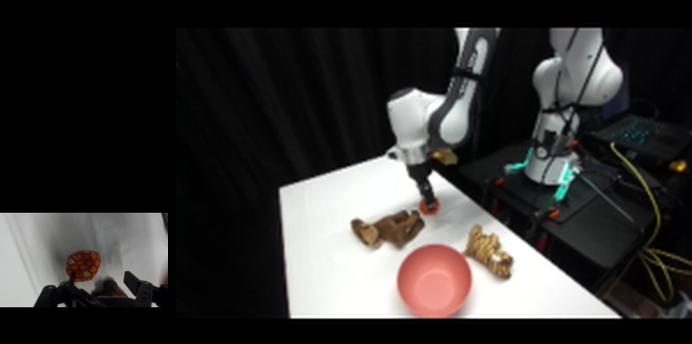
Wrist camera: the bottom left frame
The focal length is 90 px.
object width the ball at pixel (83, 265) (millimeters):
59
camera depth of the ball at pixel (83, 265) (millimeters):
159
